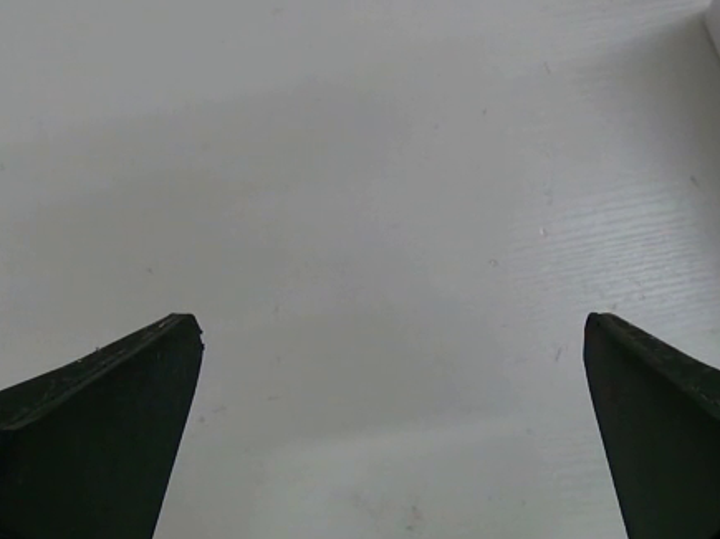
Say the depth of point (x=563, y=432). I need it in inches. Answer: 9.7 inches
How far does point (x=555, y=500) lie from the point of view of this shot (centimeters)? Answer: 24.2 centimeters
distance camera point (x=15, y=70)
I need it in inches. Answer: 13.5 inches
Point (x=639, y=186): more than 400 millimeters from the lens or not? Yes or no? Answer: no
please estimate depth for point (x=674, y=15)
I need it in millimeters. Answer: 274 millimeters
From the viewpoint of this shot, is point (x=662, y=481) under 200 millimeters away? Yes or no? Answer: yes
